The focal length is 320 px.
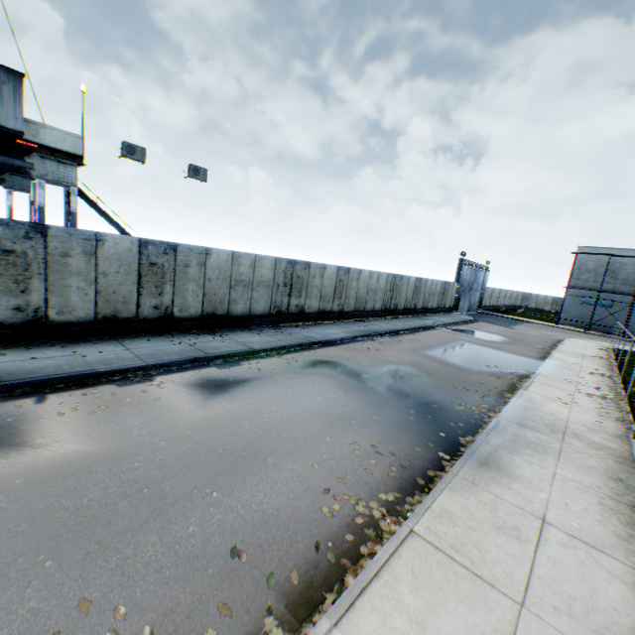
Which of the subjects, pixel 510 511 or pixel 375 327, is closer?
pixel 510 511

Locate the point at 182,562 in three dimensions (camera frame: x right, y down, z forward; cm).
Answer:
(-160, 288, 374)

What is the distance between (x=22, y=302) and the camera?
8914 mm

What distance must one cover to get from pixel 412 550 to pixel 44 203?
16426 mm

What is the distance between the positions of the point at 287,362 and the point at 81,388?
5.93 meters

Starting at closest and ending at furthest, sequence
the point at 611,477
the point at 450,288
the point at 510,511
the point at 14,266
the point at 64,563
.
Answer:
the point at 64,563, the point at 510,511, the point at 611,477, the point at 14,266, the point at 450,288

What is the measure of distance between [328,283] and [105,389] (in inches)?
517

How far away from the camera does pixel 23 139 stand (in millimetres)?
11586

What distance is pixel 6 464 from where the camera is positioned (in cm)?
482

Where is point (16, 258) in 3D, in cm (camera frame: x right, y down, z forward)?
(-819, -161, 863)

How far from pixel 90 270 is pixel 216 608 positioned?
1005 cm

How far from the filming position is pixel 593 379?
14.6 m

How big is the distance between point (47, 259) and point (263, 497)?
924 centimetres

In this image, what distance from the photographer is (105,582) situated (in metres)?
3.40

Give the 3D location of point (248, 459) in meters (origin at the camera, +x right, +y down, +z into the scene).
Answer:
(-1.25, 2.58, 5.75)

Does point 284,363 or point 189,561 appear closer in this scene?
point 189,561

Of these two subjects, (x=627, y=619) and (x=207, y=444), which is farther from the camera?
(x=207, y=444)

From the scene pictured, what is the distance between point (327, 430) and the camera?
7.18 metres

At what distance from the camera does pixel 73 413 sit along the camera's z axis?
21.0 feet

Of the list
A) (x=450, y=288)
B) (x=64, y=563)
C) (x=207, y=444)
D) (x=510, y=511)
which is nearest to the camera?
(x=64, y=563)

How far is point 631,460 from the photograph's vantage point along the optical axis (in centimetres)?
736

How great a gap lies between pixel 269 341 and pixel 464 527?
31.4 ft

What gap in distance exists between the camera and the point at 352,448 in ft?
21.6
